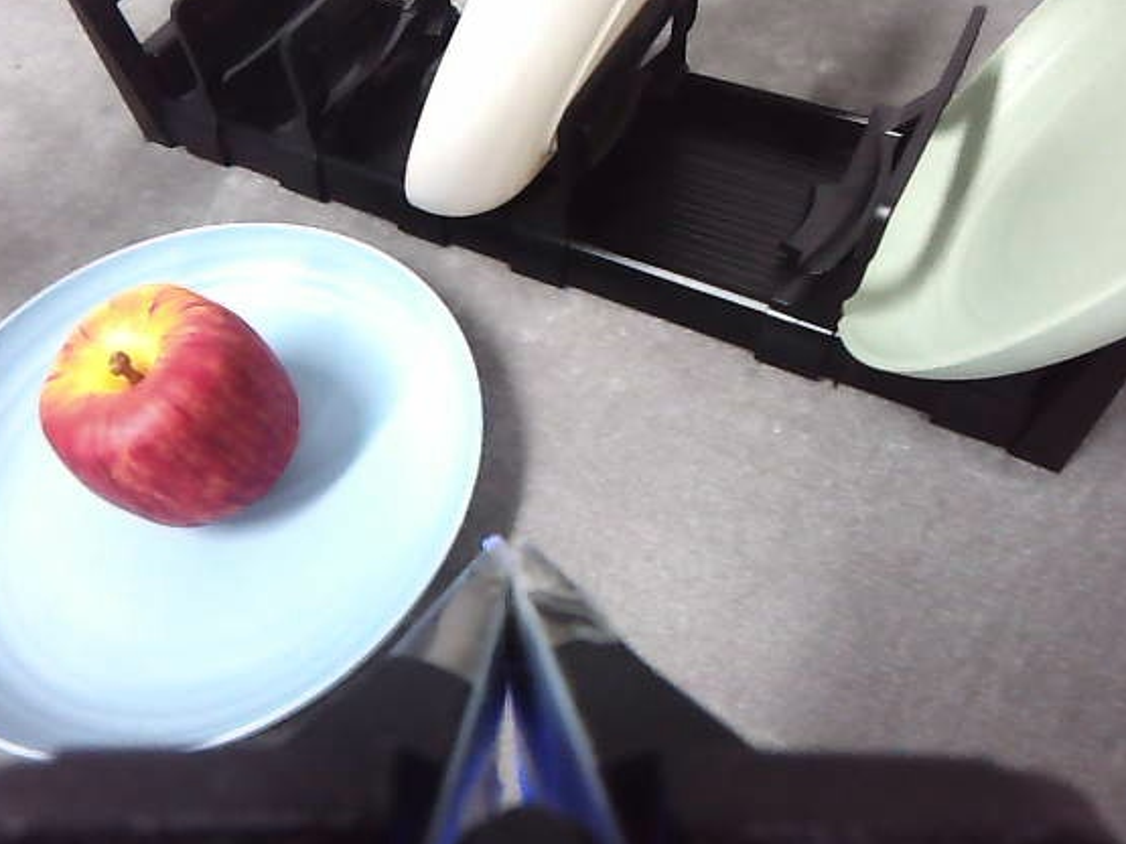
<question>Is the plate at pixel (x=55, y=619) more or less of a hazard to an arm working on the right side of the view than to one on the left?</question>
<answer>less</answer>
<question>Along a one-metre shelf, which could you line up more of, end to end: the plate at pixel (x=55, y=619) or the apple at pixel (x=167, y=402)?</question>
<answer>the apple</answer>
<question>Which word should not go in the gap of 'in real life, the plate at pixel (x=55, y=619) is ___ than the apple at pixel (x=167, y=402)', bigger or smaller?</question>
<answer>smaller</answer>
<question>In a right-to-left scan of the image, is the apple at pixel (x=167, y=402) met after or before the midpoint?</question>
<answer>after</answer>
